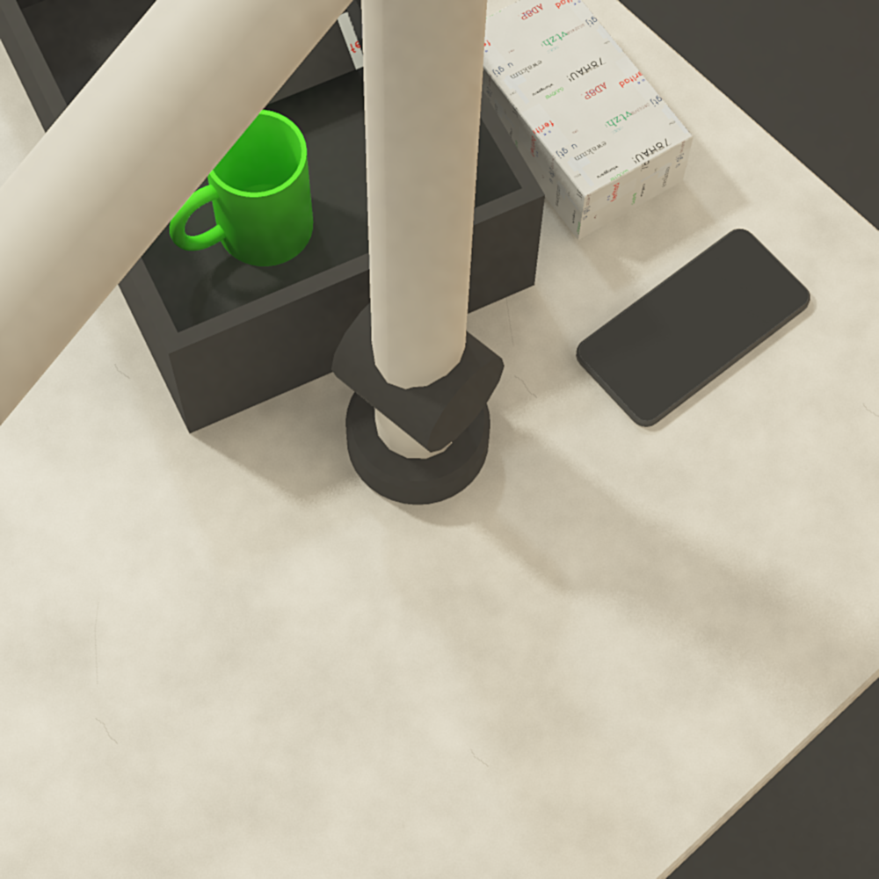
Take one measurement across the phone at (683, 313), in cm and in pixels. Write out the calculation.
Actual size ≈ 7.8 cm
Edges: (660, 283), (726, 369)
Apparent size = √((726 − 660)² + (369 − 283)²) = 108 px
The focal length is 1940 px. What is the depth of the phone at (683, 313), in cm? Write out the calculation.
Distance from the camera = focal length × actual size / apparent size = 1940 × 7.8 / 108 = 140.1 cm
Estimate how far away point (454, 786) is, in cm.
120.4
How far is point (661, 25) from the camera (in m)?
2.564
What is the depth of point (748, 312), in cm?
133.2
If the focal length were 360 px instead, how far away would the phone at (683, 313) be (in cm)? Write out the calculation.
Distance from the camera = focal length × actual size / apparent size = 360 × 7.8 / 108 = 26.0 cm
